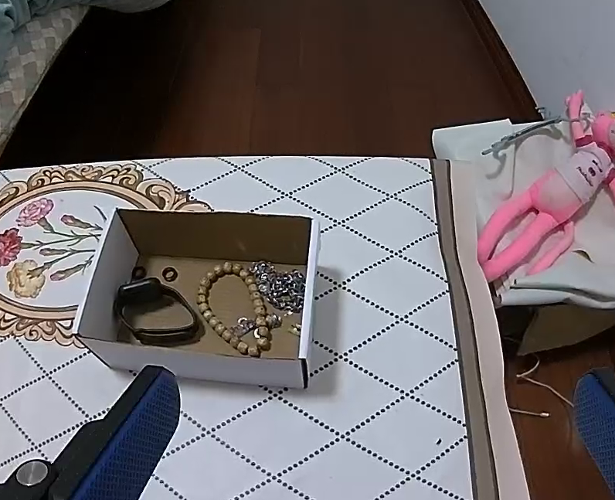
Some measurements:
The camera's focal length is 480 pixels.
Query: Distance of the spot at pixel (32, 259) from camera < 940 mm? Return JSON.
Result: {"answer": true}
Query: What distance separates the spot at pixel (28, 437) from the camera (mm)? Return JSON.
Result: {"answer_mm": 347}
Query: distance from camera to the spot at pixel (80, 447) (mm)? Return JSON.
Result: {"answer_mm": 79}
Query: Who is nearer to the camera, the spot at pixel (299, 40) or the spot at pixel (46, 238)? Return JSON.
Result: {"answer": "spot at pixel (46, 238)"}
